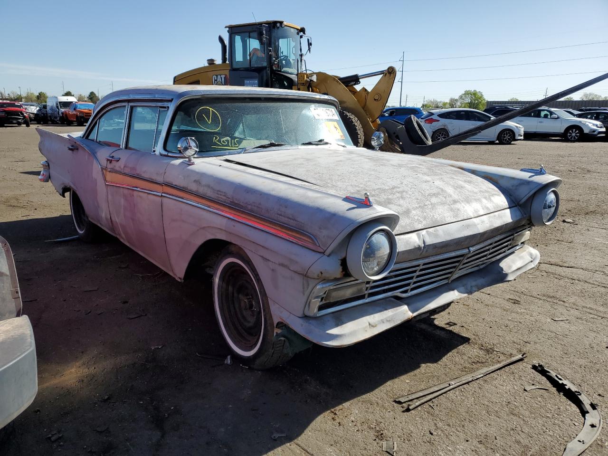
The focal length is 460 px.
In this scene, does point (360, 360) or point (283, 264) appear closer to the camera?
point (283, 264)

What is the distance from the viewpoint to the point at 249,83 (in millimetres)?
9805

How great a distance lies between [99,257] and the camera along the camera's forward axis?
15.0 ft

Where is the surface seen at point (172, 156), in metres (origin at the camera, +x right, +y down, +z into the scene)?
(-0.93, -0.51, 3.25)

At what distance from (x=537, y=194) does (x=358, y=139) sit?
5.89 metres

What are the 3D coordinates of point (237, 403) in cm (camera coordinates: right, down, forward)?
(-34, 91, 238)

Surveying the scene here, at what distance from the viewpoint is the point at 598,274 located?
4.09 meters

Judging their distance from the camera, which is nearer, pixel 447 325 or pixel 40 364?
pixel 40 364

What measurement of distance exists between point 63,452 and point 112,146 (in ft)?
9.02

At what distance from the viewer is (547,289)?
12.5 ft

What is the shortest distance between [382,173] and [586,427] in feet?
5.80

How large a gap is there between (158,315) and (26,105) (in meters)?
40.3

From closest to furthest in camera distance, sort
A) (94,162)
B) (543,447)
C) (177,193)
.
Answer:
(543,447) < (177,193) < (94,162)

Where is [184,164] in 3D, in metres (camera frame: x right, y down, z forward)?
(-0.80, -0.42, 3.05)

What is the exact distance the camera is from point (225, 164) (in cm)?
302

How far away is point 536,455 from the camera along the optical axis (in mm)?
2029

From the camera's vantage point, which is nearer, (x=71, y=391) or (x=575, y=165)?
(x=71, y=391)

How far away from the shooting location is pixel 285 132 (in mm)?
3680

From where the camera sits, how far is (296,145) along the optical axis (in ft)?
12.1

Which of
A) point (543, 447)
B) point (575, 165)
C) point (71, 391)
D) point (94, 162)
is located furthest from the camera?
point (575, 165)

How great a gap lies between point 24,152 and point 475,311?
556 inches

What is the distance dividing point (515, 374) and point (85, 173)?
4.01 metres

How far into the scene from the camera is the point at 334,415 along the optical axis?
7.54 ft
